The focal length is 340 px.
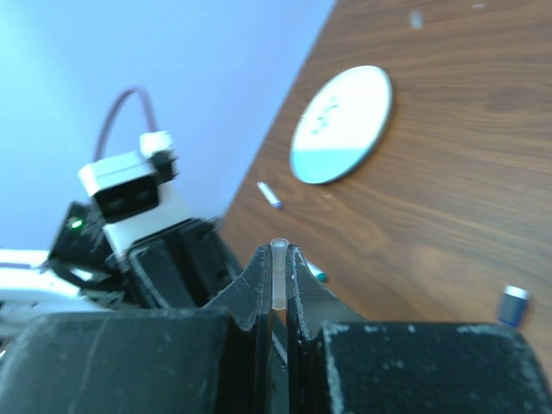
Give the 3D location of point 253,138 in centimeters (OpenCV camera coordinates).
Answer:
(-7.0, -17.3, 79.4)

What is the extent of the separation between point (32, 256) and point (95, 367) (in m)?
0.43

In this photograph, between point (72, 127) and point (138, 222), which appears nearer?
point (138, 222)

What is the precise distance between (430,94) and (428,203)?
0.504ft

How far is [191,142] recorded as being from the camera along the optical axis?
29.13 inches

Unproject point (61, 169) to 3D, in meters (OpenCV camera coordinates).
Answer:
(-0.430, -0.083, 0.652)

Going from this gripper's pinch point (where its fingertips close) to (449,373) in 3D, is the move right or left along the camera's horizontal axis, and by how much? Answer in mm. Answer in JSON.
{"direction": "right", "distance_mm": 16}

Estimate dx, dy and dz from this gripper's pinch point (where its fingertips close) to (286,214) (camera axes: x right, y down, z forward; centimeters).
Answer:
(0.8, -1.5, 44.4)

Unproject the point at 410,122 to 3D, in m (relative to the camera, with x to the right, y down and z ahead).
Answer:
(0.166, -0.117, 0.440)

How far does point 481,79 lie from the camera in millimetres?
379

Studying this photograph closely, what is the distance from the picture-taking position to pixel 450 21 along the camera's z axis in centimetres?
44.7

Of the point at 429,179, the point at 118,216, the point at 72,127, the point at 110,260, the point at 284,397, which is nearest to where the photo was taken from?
the point at 118,216

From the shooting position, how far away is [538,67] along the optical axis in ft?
1.09

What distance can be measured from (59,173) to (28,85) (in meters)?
0.16

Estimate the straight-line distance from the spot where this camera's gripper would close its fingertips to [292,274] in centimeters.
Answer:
4.4

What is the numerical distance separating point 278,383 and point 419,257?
0.807 ft

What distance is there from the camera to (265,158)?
736 millimetres

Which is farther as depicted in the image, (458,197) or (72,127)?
(72,127)

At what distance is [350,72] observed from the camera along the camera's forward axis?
0.56m

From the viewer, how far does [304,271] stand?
4.25 inches

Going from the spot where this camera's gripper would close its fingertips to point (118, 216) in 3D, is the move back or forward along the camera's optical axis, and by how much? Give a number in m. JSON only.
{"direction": "forward", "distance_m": 0.080}

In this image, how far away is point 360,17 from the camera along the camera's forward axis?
2.075 feet

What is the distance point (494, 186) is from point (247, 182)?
0.52 m

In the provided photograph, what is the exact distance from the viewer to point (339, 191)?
503 millimetres

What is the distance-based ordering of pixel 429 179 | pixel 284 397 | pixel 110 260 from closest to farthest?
pixel 110 260
pixel 429 179
pixel 284 397

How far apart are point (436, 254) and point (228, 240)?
0.48 metres

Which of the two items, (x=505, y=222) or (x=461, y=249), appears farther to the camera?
(x=461, y=249)
